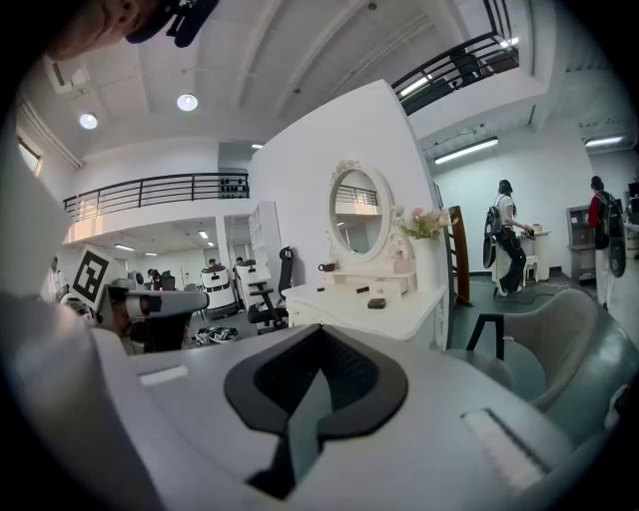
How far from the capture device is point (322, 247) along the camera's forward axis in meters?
1.333

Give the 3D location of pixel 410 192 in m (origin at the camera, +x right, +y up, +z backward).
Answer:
(0.443, 0.299, -0.675)

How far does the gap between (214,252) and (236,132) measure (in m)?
3.890

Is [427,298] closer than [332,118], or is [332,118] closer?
[427,298]

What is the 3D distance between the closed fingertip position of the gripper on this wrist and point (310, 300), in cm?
72.9

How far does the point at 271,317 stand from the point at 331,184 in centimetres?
145.2

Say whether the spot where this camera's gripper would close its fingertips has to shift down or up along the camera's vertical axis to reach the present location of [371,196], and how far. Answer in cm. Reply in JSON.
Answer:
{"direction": "up", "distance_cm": 39.4}

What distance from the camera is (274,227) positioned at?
217.2 cm

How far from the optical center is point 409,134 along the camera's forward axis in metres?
0.610

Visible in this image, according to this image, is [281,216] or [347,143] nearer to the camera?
[347,143]

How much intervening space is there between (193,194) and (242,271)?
8.154 feet

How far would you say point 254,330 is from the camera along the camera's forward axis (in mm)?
1947

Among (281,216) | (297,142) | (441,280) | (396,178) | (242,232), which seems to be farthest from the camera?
(242,232)

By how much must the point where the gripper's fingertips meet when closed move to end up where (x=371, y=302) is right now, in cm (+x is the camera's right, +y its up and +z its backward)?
(19.8, -15.4, -45.7)

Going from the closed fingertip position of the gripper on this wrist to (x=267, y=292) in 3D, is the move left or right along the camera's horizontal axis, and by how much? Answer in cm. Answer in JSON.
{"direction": "left", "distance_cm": 56.9}

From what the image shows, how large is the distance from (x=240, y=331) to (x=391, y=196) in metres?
2.523

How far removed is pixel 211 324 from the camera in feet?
7.216

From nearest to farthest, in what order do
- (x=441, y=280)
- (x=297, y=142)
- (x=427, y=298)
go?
(x=427, y=298), (x=441, y=280), (x=297, y=142)

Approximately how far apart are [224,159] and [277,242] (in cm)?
385.5

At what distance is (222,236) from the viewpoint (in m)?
3.314

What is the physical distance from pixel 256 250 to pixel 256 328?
1.364 meters

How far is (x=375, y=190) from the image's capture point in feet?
2.768

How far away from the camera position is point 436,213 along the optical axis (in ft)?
1.587

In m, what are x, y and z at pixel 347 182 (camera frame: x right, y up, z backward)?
(0.172, 0.488, -1.005)

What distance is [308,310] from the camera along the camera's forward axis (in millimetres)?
801

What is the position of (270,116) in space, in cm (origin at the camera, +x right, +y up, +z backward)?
(-174.4, 438.6, -376.6)

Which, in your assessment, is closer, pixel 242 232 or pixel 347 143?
pixel 347 143
